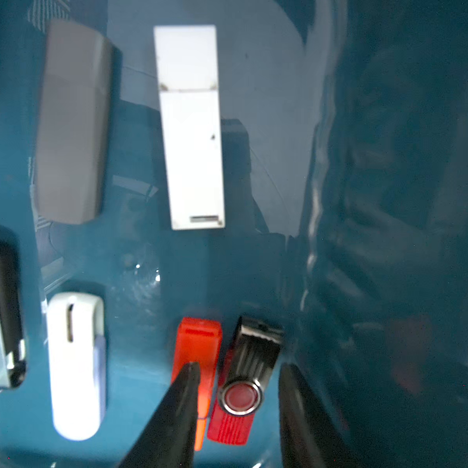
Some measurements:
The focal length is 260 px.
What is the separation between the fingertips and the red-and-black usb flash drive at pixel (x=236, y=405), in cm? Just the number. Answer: 0.8
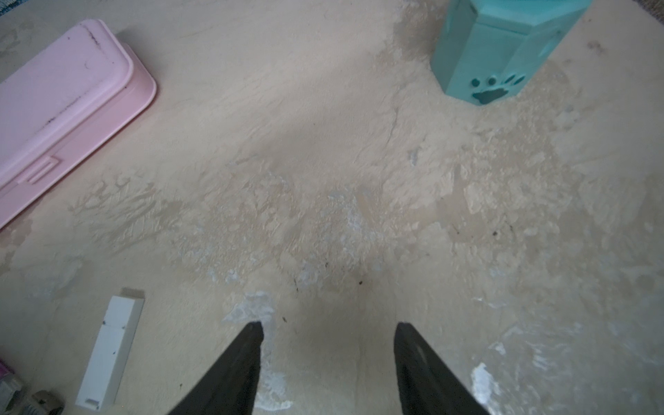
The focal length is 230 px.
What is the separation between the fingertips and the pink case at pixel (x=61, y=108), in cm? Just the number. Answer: 24.1
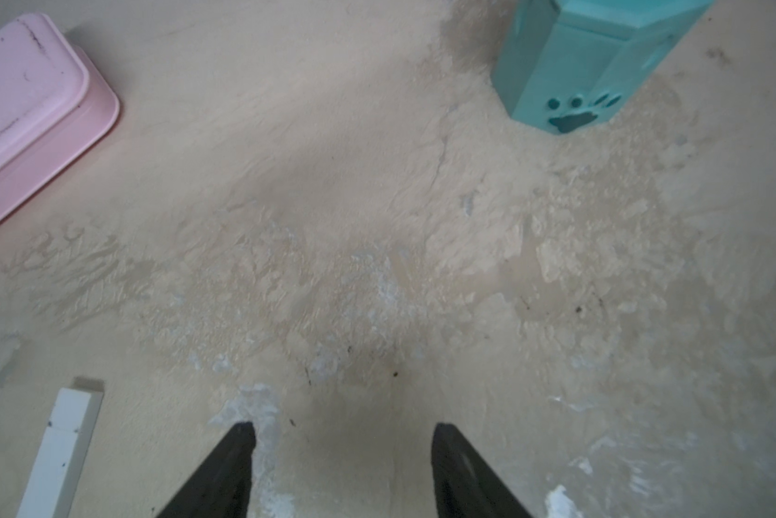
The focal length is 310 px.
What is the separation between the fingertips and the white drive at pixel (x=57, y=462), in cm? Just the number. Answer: 14.0
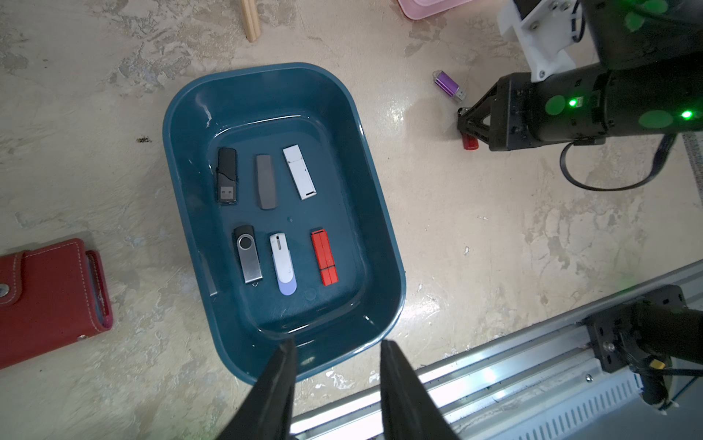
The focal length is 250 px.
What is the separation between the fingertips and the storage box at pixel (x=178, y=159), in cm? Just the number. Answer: 19.1
